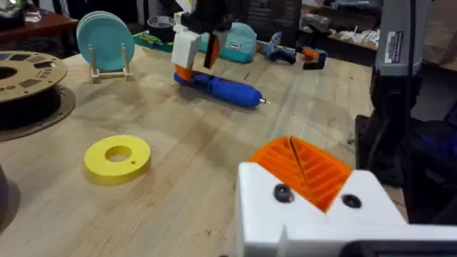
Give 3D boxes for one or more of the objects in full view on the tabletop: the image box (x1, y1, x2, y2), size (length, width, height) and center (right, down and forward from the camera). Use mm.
yellow ring: [84, 135, 151, 185]; [86, 83, 16]; [-160, 46, 376] mm

